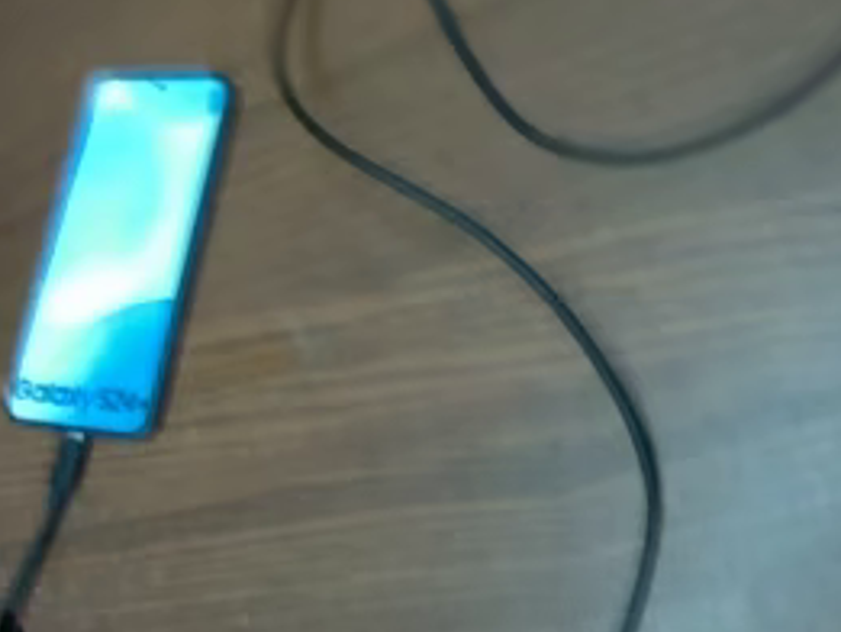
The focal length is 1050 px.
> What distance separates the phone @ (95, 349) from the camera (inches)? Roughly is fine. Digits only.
17
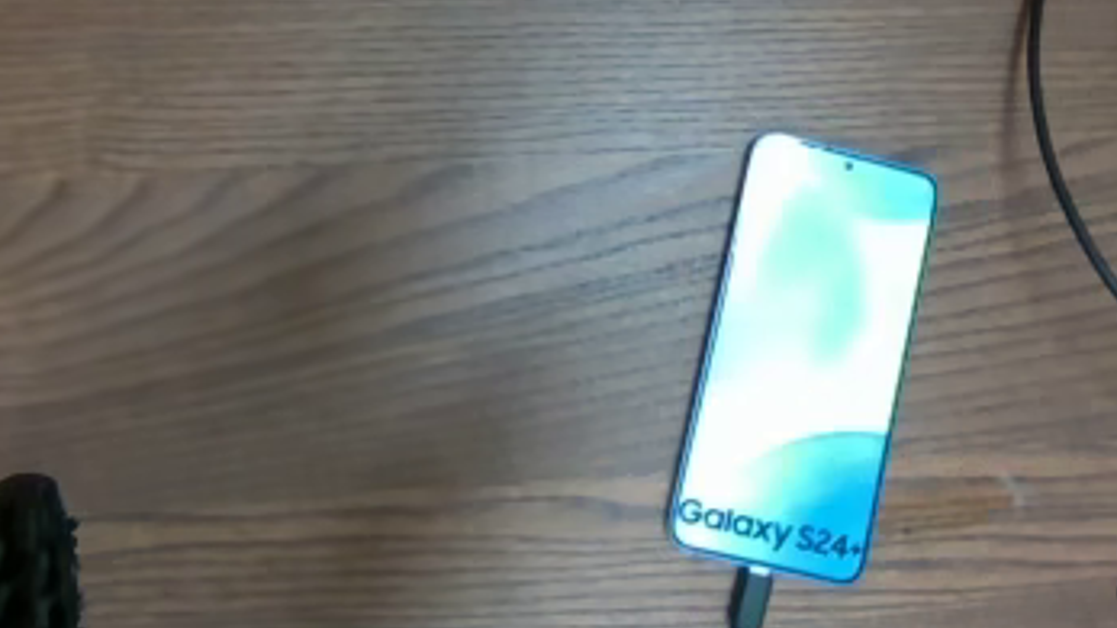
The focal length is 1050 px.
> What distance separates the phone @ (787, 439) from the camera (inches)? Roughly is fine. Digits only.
15
